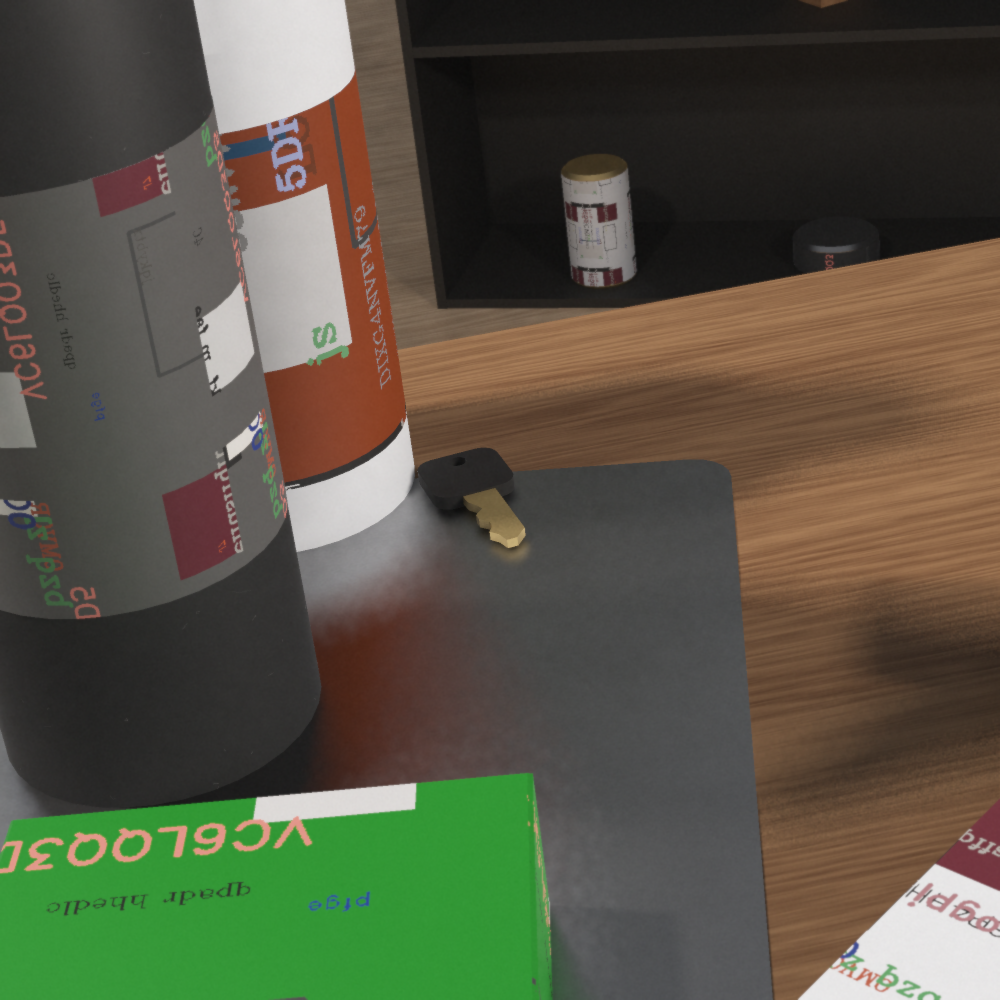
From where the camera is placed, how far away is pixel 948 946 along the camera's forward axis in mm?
266

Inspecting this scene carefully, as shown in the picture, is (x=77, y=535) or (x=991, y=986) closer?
(x=991, y=986)

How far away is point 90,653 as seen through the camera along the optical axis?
1.153ft

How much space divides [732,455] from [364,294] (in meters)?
0.090

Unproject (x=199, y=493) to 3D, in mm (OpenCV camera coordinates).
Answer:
(-50, -1, 345)

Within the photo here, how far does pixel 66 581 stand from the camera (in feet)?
1.130

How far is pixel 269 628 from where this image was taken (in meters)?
0.367

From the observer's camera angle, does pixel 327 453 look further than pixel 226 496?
Yes

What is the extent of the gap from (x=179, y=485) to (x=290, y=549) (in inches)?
1.44

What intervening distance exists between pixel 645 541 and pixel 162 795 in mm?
116

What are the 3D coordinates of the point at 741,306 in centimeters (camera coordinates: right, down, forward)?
(6.1, -4.9, 52.1)

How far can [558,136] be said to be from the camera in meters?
2.209

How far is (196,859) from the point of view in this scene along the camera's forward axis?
309 millimetres

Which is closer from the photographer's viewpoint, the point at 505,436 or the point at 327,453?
the point at 327,453

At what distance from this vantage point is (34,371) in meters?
0.325

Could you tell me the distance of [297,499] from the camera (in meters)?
0.433

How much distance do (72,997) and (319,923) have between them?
0.035 m

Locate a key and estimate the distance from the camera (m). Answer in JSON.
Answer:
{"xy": [475, 490], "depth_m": 0.447}
